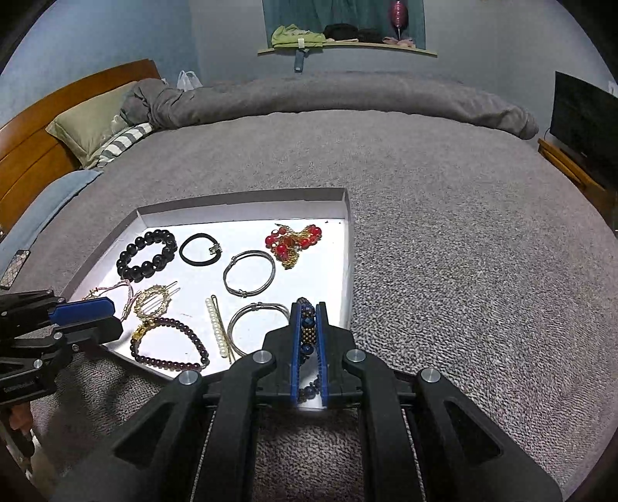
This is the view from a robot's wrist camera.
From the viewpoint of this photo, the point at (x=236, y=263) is 211 millimetres away.
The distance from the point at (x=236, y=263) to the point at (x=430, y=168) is 311 millimetres.
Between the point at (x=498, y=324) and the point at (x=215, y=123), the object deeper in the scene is the point at (x=215, y=123).
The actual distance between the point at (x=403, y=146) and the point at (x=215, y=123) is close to 655 millimetres.
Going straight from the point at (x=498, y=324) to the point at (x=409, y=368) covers 80 millimetres.
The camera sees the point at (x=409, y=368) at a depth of 121 millimetres.
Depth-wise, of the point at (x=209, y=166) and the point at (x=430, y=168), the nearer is the point at (x=430, y=168).
